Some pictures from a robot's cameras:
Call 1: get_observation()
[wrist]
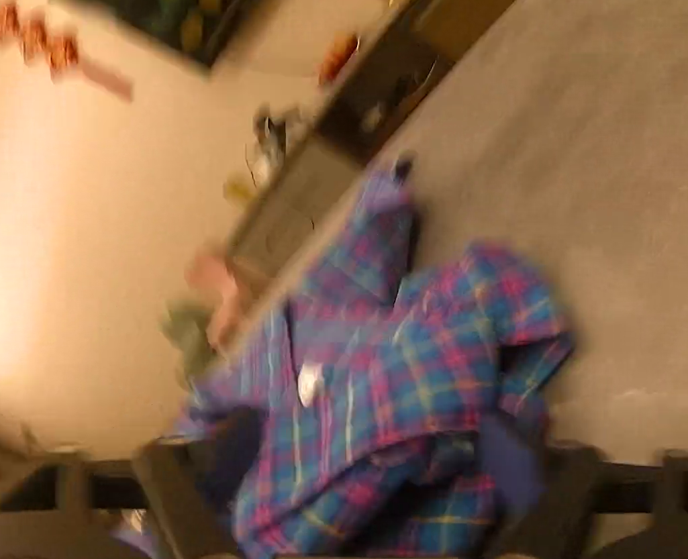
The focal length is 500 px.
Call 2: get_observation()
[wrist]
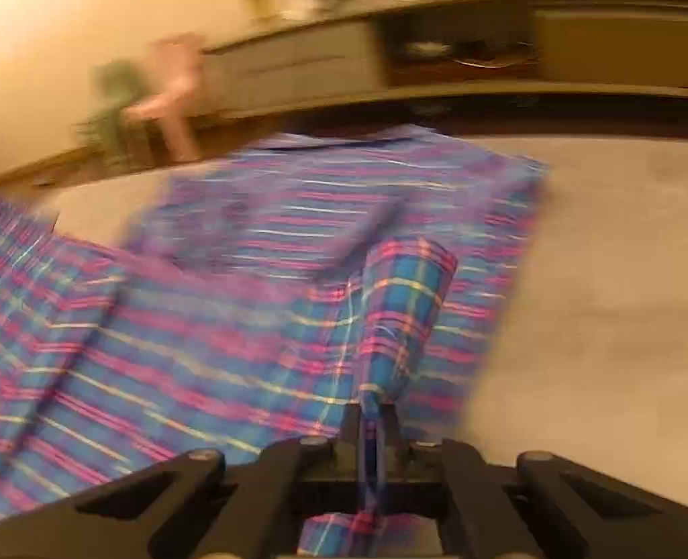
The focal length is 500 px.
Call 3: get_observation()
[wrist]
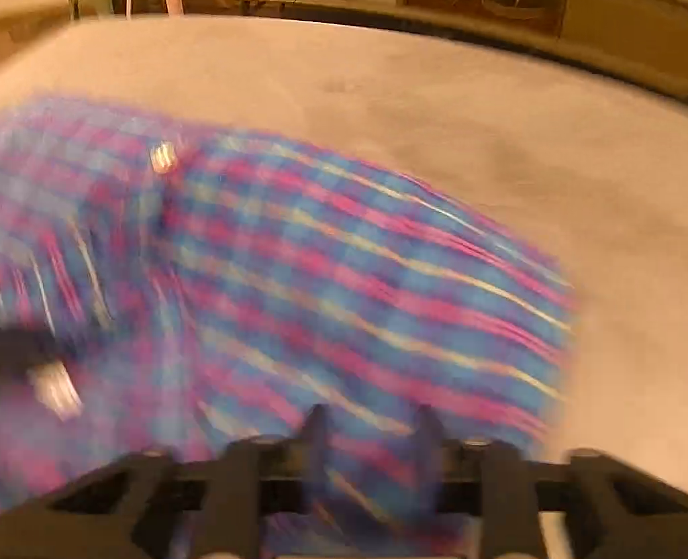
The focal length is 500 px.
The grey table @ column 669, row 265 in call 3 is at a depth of 0.24 m.
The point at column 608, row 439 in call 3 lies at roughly 0.18 m from the camera.
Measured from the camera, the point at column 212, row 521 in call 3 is 0.07 m away.
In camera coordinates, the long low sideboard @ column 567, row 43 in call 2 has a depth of 1.09 m.
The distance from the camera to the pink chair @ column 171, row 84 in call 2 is 1.97 m.
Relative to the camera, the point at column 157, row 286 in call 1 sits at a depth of 2.60 m.
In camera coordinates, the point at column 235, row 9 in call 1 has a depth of 1.63 m.
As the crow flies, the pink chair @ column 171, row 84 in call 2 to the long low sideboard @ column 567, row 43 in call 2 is 1.60 m.
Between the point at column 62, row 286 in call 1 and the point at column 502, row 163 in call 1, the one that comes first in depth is the point at column 502, row 163 in call 1.
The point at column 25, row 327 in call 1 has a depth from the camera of 2.89 m.
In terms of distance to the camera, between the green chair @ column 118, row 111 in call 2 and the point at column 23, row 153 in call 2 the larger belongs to the point at column 23, row 153 in call 2.
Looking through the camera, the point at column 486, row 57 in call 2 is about 1.31 m away.
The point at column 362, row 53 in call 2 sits 1.36 m from the camera.
